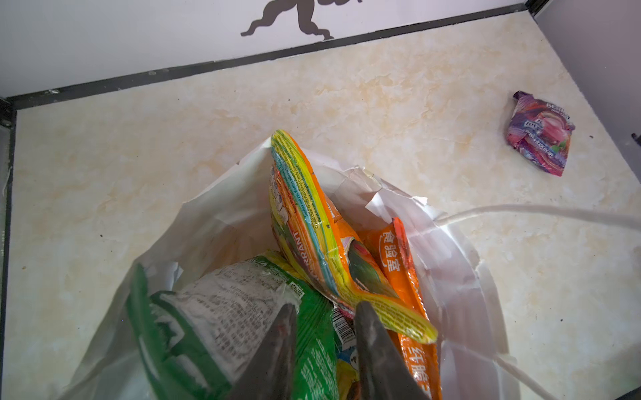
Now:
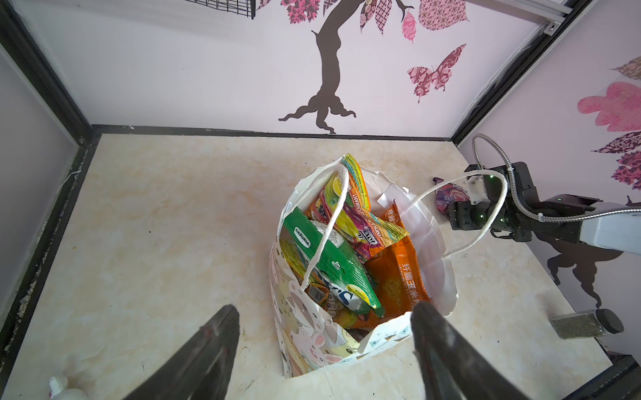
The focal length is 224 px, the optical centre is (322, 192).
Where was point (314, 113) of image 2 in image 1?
[293, 10]
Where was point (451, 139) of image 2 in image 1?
[525, 6]
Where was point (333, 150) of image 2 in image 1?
[329, 70]
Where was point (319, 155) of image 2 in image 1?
[308, 82]
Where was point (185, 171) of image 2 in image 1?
[128, 144]
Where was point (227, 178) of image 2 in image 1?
[183, 145]
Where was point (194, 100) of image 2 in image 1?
[105, 32]
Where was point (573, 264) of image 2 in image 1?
out of view
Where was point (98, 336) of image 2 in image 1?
[73, 362]
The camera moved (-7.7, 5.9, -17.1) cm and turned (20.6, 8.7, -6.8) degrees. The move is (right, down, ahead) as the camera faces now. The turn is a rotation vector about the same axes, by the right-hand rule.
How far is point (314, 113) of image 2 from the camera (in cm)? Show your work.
In image 1: (293, 10)
Lens distortion: small, but non-square pixels can throw off triangulation
Estimated depth ≈ 68.6 cm
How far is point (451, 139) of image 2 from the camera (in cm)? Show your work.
In image 1: (525, 6)
Lens distortion: small, but non-square pixels can throw off triangulation
Estimated depth ≈ 94.8 cm
